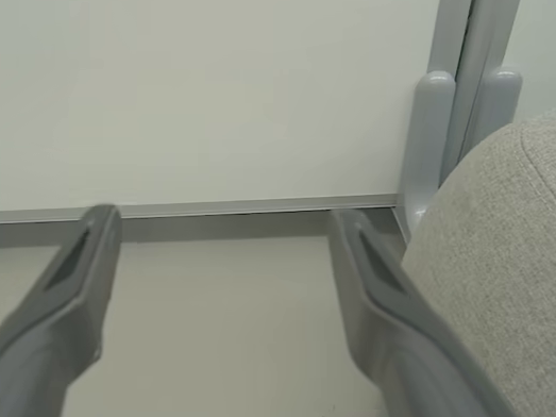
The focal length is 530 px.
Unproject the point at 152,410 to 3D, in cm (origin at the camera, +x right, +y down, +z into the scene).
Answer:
(-12.3, 19.7, 50.9)

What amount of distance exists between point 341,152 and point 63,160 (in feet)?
1.054

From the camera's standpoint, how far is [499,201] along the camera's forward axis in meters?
0.279

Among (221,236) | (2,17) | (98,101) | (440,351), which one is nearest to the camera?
(440,351)

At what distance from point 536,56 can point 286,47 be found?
0.256 metres

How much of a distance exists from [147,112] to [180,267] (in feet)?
0.679

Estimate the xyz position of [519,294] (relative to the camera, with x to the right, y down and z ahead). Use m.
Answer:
(0.104, 0.037, 0.246)

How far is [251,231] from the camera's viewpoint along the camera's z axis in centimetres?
70.3

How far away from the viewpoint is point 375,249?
0.100 meters

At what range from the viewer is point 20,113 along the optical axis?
1.750 ft

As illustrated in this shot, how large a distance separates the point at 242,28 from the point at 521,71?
293 mm

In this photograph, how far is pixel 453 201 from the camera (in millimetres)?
318

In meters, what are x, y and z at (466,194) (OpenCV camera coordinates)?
(0.103, -0.008, 0.306)

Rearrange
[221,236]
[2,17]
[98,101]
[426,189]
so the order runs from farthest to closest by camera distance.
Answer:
[221,236], [426,189], [98,101], [2,17]

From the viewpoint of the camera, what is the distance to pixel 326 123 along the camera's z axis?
0.581 meters

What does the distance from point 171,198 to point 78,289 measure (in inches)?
21.67

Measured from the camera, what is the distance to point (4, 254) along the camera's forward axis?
0.663 m

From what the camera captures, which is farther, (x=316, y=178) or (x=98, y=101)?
(x=316, y=178)

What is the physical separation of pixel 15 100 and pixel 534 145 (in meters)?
0.484

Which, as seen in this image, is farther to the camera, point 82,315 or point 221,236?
point 221,236

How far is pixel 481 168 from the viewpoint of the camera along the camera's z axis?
30.8 centimetres

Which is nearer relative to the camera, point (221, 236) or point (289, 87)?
point (289, 87)

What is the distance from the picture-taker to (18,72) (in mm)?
505
